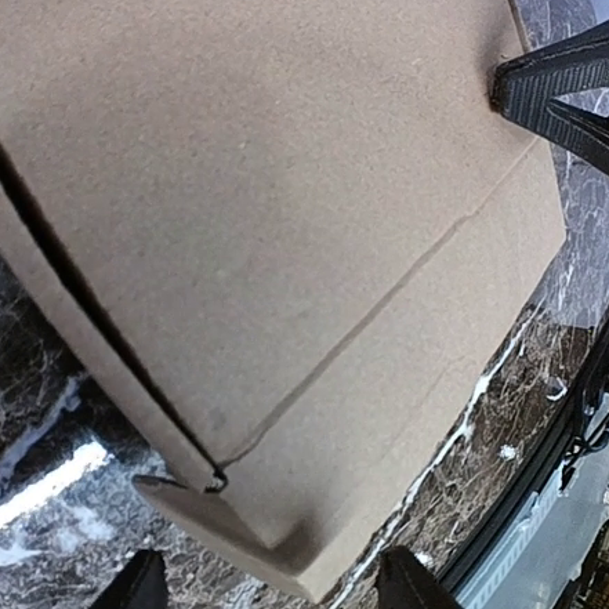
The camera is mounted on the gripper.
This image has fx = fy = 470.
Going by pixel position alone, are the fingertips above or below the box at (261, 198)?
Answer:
below
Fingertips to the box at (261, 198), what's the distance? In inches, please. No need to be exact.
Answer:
3 in
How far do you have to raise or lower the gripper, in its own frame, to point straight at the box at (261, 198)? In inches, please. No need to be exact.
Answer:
3 in up
